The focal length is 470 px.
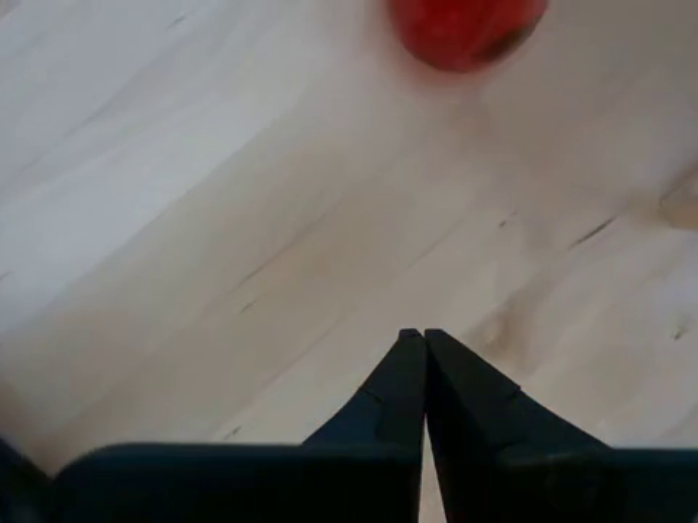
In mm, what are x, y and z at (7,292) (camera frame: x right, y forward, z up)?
(-148, 211, -14)

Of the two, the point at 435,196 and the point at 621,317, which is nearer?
the point at 435,196

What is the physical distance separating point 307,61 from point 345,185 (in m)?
0.057

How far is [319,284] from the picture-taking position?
0.754ft

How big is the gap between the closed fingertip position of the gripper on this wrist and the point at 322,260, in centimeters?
12.4

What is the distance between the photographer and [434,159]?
22.6cm

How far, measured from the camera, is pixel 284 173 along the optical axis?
0.715ft

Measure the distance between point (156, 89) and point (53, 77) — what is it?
0.040 metres

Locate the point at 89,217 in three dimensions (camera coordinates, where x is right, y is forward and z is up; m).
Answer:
(-0.112, 0.210, 0.019)

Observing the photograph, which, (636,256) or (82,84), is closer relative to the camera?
(82,84)

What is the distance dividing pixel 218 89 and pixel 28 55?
74 mm

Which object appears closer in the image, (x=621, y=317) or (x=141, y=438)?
(x=141, y=438)

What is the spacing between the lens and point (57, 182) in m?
0.206

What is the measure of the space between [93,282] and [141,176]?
5.2 cm

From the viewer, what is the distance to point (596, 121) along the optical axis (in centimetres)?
23.4

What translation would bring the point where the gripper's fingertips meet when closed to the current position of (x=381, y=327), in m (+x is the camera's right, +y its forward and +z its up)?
(0.000, 0.130, -0.013)

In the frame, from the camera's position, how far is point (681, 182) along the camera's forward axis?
0.247 meters

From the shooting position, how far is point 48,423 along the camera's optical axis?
22.4 cm

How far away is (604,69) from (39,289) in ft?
0.939

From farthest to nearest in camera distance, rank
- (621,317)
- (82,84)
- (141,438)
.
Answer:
(621,317), (141,438), (82,84)

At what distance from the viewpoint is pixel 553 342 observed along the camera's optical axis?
25.4 cm

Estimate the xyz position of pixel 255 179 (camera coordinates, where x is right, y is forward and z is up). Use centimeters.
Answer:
(-4.2, 21.7, 3.7)

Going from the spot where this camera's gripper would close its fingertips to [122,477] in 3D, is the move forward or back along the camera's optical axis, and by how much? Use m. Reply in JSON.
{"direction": "back", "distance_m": 0.073}

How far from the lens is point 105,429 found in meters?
0.228

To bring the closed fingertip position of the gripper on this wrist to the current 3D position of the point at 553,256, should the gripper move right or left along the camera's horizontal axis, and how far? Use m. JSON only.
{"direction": "right", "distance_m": 0.092}

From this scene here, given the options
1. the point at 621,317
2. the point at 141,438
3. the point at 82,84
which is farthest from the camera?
the point at 621,317
